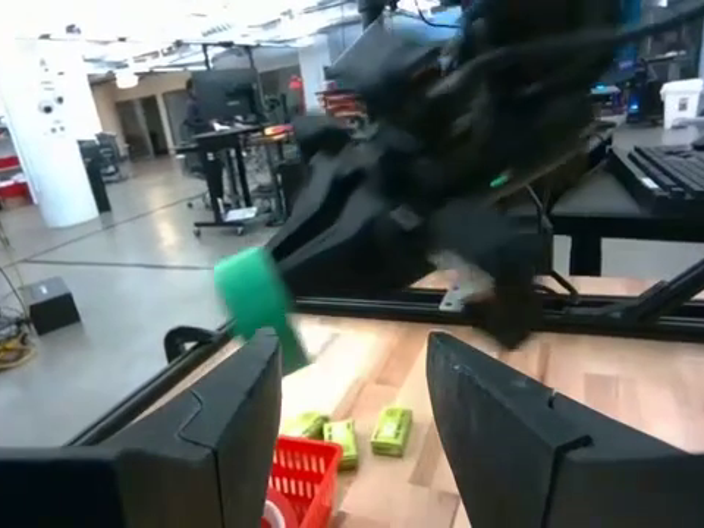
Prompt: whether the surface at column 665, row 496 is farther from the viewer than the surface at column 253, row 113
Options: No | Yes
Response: No

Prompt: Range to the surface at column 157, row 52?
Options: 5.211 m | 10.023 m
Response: 5.211 m

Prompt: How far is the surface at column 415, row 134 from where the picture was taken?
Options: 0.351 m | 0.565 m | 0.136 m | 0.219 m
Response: 0.219 m

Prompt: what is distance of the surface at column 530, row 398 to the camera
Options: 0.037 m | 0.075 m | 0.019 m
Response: 0.075 m

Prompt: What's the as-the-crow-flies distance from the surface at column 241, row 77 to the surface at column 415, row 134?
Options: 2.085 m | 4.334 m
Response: 4.334 m

